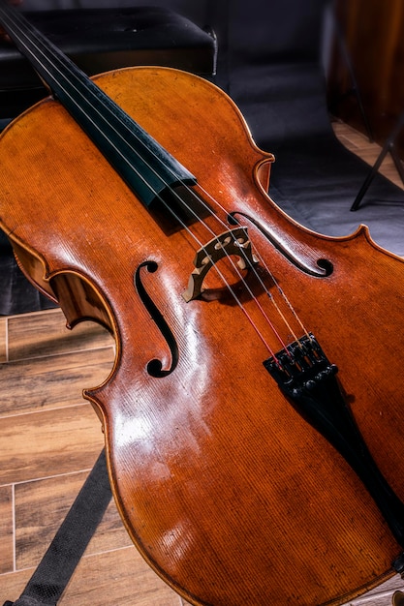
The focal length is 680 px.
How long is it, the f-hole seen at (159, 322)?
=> I'd guess 13.0 cm.
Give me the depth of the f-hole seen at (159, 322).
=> That's 78.0 cm.
